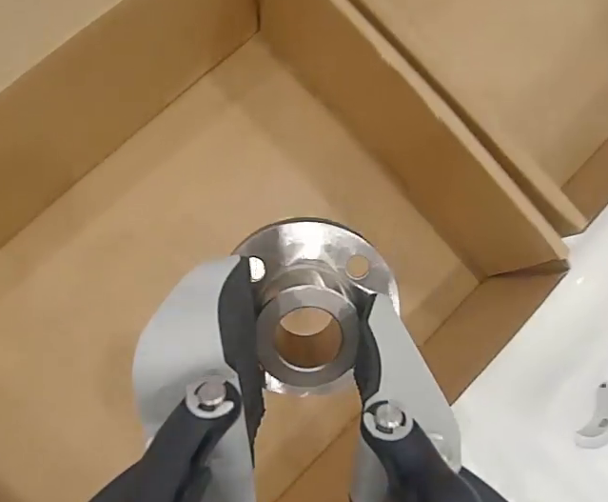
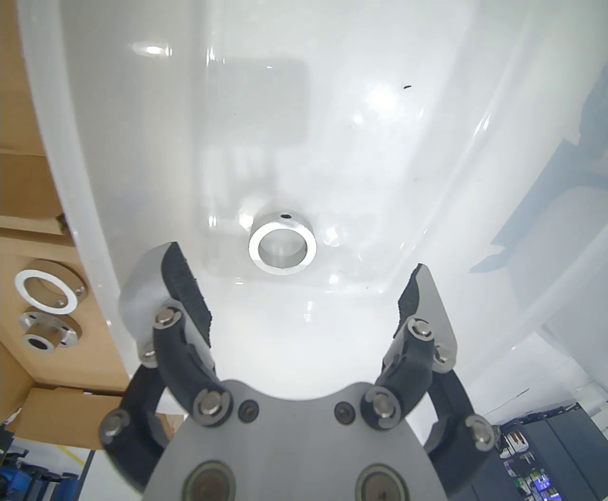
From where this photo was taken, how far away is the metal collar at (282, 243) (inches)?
~6.9 in.
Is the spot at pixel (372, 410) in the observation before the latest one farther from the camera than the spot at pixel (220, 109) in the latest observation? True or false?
False.
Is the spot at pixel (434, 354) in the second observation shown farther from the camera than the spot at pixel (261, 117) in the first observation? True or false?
False.
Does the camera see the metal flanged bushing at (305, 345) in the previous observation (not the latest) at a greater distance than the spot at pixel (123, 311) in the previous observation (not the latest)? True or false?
False.
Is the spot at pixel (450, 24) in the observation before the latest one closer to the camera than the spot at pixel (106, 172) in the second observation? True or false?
False.
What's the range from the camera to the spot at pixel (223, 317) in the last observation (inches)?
~8.9 in.
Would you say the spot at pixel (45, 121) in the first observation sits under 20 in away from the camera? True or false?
True.
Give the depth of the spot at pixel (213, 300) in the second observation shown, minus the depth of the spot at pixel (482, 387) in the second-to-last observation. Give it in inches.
-2.3 in.
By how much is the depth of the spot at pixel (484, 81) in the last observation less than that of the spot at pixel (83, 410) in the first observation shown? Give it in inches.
4.0 in.
